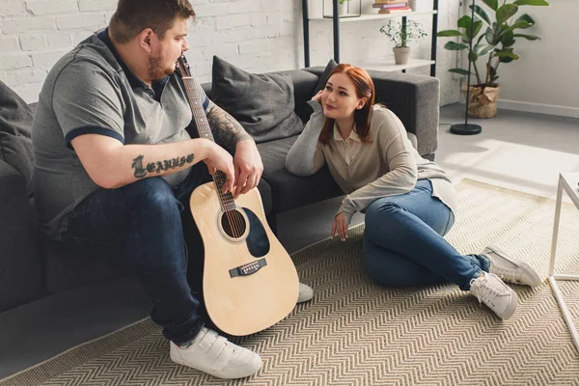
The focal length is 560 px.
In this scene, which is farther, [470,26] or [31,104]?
[470,26]

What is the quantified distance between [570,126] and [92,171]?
349 cm

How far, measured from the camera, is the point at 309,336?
1.69 meters

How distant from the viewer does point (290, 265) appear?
69.5 inches

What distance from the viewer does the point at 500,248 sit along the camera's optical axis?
206 cm

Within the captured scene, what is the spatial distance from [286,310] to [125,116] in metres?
0.73

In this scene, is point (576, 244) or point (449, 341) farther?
point (576, 244)

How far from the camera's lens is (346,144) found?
2.09 metres

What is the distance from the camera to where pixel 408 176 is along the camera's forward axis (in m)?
1.95

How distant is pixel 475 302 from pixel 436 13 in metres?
2.64

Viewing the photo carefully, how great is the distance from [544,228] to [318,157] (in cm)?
99

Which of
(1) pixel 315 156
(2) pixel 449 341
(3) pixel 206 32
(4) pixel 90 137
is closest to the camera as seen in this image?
(4) pixel 90 137

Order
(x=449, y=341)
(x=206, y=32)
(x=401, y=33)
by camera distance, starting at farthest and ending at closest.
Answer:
(x=401, y=33) > (x=206, y=32) > (x=449, y=341)

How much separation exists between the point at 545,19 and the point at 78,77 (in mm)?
3737

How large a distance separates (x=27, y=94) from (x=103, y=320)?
3.94 ft

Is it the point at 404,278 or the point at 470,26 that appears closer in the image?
the point at 404,278

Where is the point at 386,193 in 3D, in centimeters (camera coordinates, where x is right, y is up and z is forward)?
(34, 0, 195)

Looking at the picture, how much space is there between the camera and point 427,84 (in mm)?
2561

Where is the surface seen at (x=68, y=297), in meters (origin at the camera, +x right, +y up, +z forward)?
(-0.77, -0.37, 1.97)

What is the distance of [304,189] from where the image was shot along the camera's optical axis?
7.07 feet

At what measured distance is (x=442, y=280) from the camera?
1.94 metres

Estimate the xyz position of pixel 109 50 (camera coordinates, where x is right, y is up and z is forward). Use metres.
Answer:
(-0.48, 0.38, 1.52)

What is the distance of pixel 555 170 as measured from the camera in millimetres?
3027
